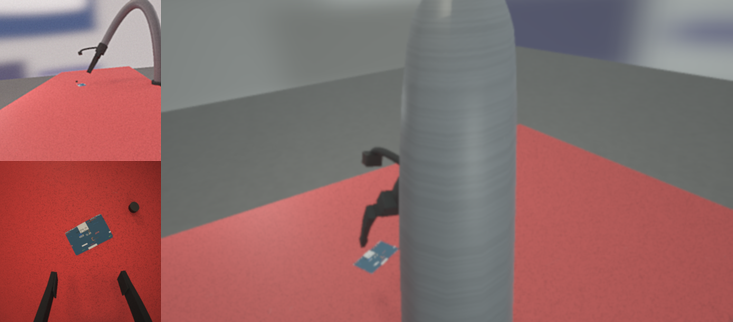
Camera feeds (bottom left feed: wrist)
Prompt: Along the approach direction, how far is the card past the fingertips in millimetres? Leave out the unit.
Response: 100

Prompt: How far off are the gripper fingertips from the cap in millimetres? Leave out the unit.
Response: 157

